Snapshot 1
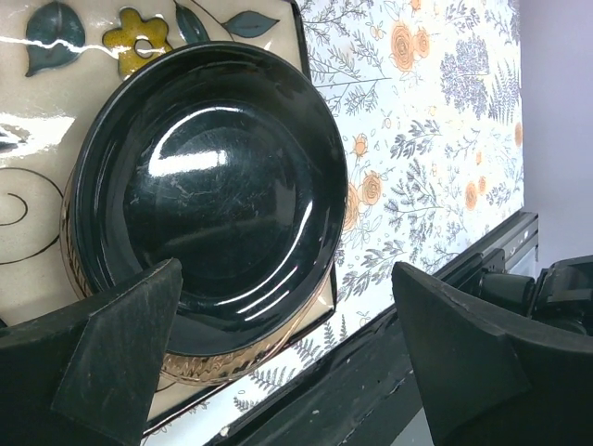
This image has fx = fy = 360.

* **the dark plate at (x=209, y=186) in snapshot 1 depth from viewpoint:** 0.173 meters
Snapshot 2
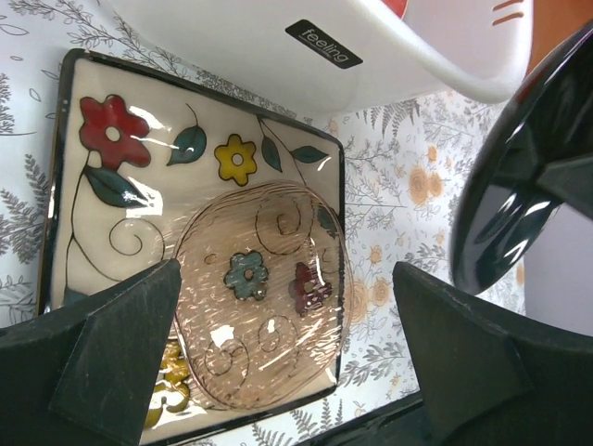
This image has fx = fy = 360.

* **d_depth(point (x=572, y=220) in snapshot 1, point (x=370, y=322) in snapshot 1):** 0.308 meters
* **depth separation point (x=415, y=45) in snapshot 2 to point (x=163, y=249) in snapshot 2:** 0.056 meters
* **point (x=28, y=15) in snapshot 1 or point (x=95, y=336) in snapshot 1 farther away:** Point (x=28, y=15) in snapshot 1
